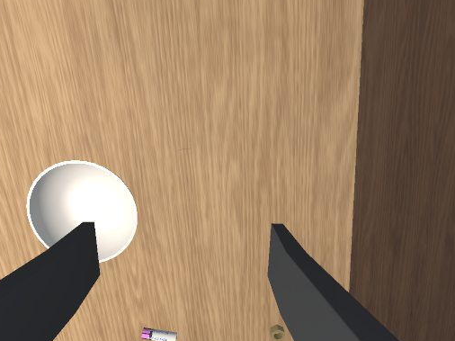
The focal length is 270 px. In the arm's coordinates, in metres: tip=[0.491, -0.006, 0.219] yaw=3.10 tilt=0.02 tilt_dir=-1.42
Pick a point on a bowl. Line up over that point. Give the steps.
Bowl: pixel (83, 201)
Where the gripper would land: (202, 152)
Offset right in the picture ≈ -0.155 m
Offset up in the picture ≈ -0.066 m
Picture right, in the arm's axes = (cos(yaw), sin(yaw)) = (cos(3.10), sin(3.10)) = (-0.999, 0.042)
Picture up, in the arm's axes = (-sin(yaw), cos(yaw)) = (-0.042, -0.999)
Move = offset right × picture right + offset up × picture up = -0.155 × (-0.999, 0.042) + (-0.066) × (-0.042, -0.999) = (0.158, 0.059) m
New position = tip + move = (0.491, -0.006) + (0.158, 0.059) = (0.649, 0.053) m
Length of the move = √(0.158² + 0.059²) = 0.169 m
Lined up before the move (within 0.02 m)? 0.169 ≥ 0.02, so no
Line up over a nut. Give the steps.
Nut: pixel (277, 336)
Where the gripper would land: (202, 152)
Offset right in the picture ≈ 0.111 m
Offset up in the picture ≈ -0.275 m
Picture right, in the arm's axes = (cos(yaw), sin(yaw)) = (cos(3.10), sin(3.10)) = (-0.999, 0.042)
Picture up, in the arm's axes = (-sin(yaw), cos(yaw)) = (-0.042, -0.999)
Move = offset right × picture right + offset up × picture up = 0.111 × (-0.999, 0.042) + (-0.275) × (-0.042, -0.999) = (-0.099, 0.279) m
New position = tip + move = (0.491, -0.006) + (-0.099, 0.279) = (0.392, 0.273) m
Length of the move = √((-0.099)² + 0.279²) = 0.296 m
Lined up before the move (within 0.02 m)? 0.296 ≥ 0.02, so no
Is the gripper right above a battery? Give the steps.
Battery: pixel (159, 336)
Where the gripper would land: (202, 152)
Offset right in the picture ≈ -0.063 m
Offset up in the picture ≈ -0.268 m
Picture right, in the arm's axes = (cos(yaw), sin(yaw)) = (cos(3.10), sin(3.10)) = (-0.999, 0.042)
Picture up, in the arm's axes = (-sin(yaw), cos(yaw)) = (-0.042, -0.999)
Move = offset right × picture right + offset up × picture up = -0.063 × (-0.999, 0.042) + (-0.268) × (-0.042, -0.999) = (0.074, 0.265) m
New position = tip + move = (0.491, -0.006) + (0.074, 0.265) = (0.565, 0.259) m
Length of the move = √(0.074² + 0.265²) = 0.275 m
Lined up (within 0.02 m)? 0.275 ≥ 0.02, so no
